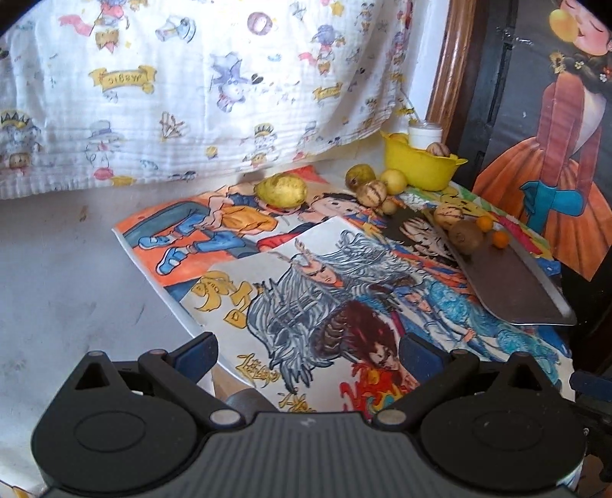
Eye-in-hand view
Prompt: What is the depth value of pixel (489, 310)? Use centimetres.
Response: 26.7 cm

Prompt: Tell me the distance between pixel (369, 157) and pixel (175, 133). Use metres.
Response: 0.527 m

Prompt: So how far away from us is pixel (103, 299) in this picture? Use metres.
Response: 0.214 m

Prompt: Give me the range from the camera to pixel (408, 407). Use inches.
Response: 2.5 in

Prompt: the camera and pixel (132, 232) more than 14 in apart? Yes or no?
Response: no

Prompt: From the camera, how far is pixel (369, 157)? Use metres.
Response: 0.674 m

